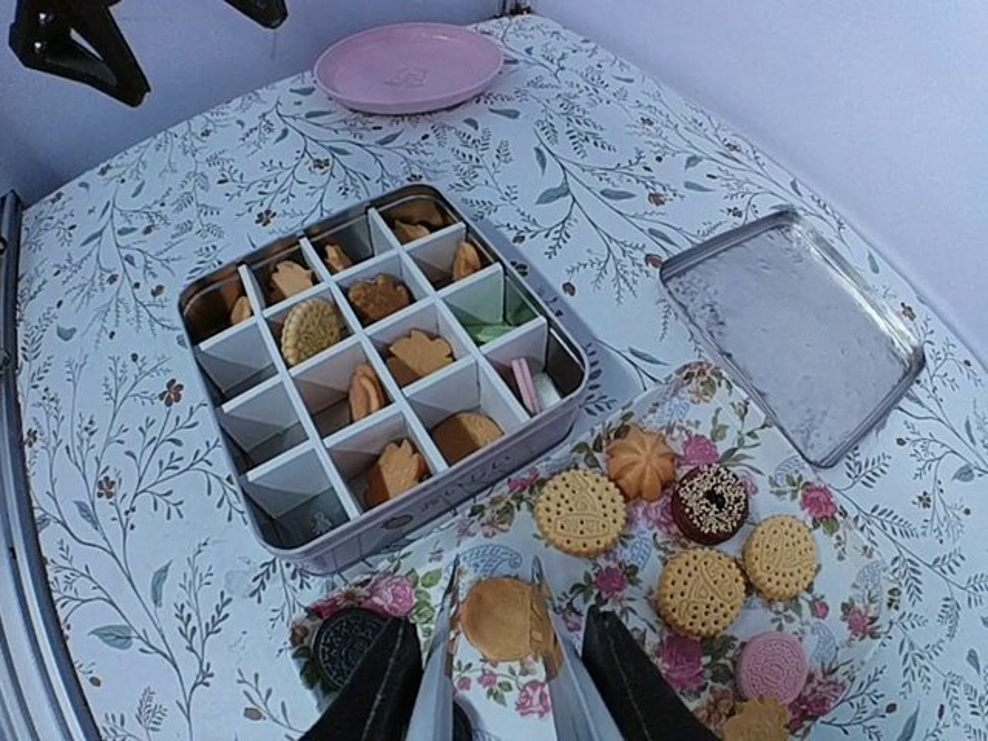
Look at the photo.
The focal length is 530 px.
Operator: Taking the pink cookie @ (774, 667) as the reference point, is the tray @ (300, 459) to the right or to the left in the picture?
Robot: Left
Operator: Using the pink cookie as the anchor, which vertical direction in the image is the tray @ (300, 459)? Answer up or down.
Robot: Up
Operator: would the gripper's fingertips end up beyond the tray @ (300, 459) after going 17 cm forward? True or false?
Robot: True
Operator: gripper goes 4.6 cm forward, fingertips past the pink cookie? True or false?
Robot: False
